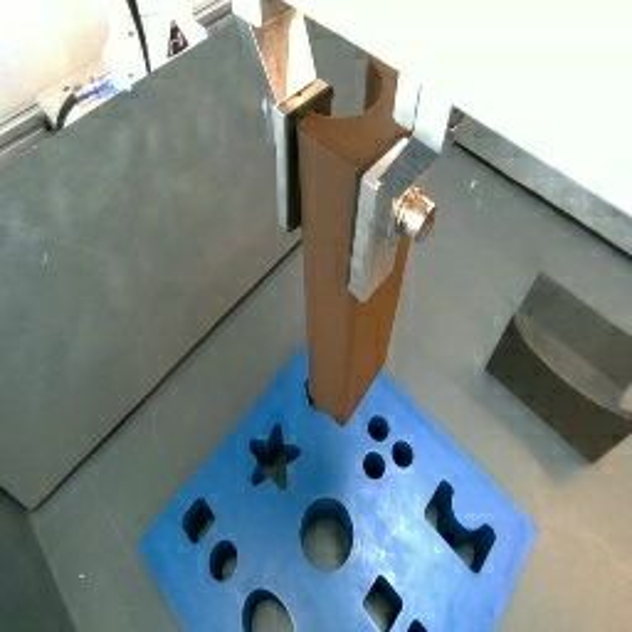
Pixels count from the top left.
Tell me the distance from the viewpoint to the blue board located at column 494, row 532. Measure in cm. Tell me briefly.
Close to 30.5cm.
Does the point at column 551, row 336 lie beyond 30cm of the camera?
yes
I want to know how far the tall orange-brown bar located at column 341, row 287 is from the camera. Measure in cm. Tell me briefly.
16.1cm, roughly.
